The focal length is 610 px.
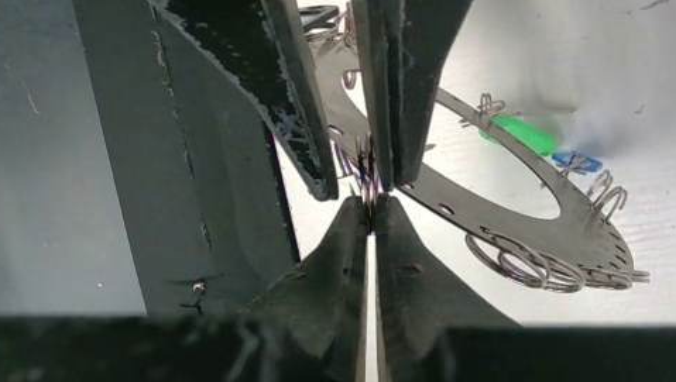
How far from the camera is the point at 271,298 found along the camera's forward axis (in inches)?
3.56

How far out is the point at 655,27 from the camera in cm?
29.3

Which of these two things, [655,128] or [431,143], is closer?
[655,128]

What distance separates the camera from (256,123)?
0.394 meters

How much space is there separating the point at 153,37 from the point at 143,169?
9.3cm

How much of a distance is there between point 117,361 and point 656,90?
0.324 meters

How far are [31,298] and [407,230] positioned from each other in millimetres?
470

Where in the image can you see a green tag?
[520, 134]

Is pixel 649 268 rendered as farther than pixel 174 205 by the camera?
No

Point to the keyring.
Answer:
(512, 198)

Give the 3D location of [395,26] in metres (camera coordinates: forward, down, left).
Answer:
(0.081, -0.023, -0.008)

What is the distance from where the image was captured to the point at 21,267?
502mm

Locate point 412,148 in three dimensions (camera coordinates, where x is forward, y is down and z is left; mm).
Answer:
(110, -8, -14)

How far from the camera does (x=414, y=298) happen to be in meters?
0.087

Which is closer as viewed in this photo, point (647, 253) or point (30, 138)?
point (647, 253)

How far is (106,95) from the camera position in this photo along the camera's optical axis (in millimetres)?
435

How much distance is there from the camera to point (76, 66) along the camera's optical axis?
1.447 ft

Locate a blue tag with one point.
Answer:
[579,162]

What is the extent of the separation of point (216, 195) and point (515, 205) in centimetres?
19.7

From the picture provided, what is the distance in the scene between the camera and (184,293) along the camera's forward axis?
0.444m
